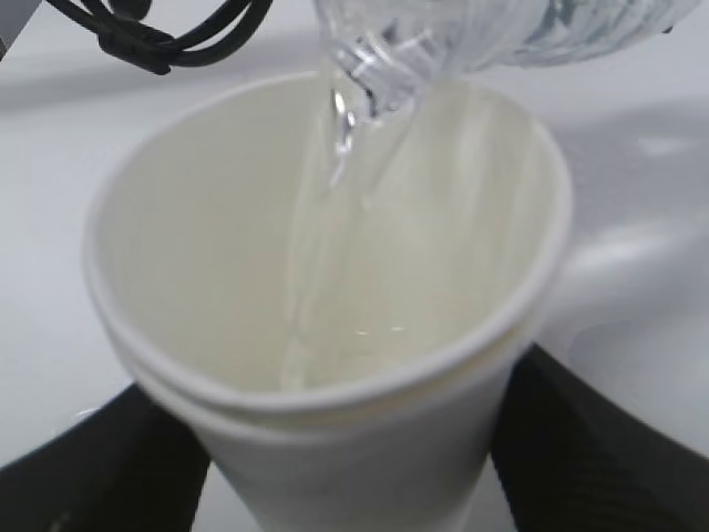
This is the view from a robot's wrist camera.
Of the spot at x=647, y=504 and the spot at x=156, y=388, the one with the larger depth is the spot at x=156, y=388.
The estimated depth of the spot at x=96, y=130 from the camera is 34.1 cm.
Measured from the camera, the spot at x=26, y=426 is 17.6 cm away.
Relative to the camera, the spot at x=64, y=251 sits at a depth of 24.7 cm.
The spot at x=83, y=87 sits 40.0 cm from the camera.
